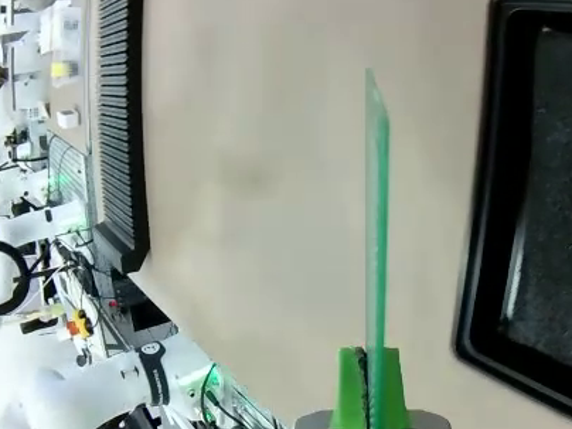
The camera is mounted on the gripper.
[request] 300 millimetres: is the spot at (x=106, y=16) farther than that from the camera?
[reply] Yep.
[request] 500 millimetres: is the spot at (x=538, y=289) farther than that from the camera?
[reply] Nope.
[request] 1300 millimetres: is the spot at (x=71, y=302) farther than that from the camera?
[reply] Yep.
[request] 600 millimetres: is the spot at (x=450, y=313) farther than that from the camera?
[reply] Nope.
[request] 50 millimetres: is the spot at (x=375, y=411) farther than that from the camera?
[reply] Yep.
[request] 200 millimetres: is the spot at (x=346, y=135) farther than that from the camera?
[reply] Yep.
